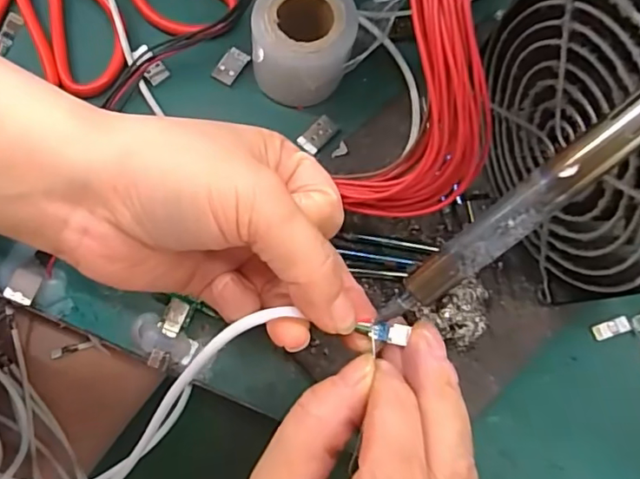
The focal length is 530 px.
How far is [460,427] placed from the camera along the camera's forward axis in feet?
0.522

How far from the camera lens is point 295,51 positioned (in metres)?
0.233

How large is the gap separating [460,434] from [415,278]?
0.151 feet

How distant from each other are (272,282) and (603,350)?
0.161 meters

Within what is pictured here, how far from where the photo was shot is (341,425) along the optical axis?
0.166m

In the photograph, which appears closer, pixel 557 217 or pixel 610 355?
pixel 557 217

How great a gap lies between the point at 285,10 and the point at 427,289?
14.8 centimetres

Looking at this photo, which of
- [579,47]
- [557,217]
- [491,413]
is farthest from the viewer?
[491,413]

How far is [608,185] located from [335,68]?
0.388ft

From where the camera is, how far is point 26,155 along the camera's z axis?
0.486ft

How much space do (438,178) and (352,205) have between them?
3.2 cm

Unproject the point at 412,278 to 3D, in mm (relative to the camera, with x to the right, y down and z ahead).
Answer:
(27, 12, 170)

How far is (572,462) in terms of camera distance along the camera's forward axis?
24.8 cm

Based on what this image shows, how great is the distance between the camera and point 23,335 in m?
0.370

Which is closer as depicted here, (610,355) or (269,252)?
(269,252)

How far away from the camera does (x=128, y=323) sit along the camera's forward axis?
23.4 cm

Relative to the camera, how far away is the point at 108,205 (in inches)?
5.98

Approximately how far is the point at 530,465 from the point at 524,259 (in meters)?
0.089

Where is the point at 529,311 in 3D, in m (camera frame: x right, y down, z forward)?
(0.092, 0.032, 0.256)

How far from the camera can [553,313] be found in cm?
25.8

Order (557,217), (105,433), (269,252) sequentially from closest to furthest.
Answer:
(269,252) < (557,217) < (105,433)

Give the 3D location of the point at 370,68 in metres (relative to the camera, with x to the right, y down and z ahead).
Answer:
(0.024, -0.090, 0.278)

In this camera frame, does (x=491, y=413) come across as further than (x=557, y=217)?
Yes
